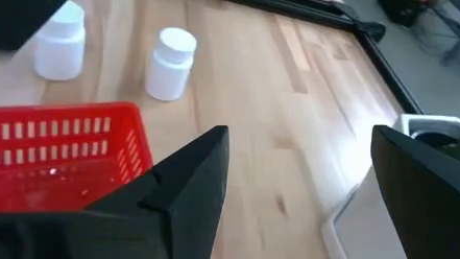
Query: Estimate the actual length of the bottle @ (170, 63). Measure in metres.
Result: 0.077
